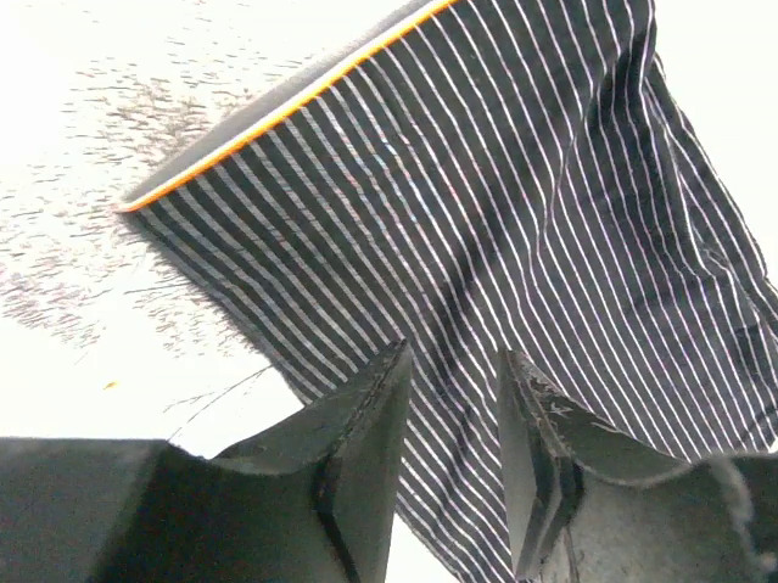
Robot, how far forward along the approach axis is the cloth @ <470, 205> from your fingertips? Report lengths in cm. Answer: Something like 5.0 cm.
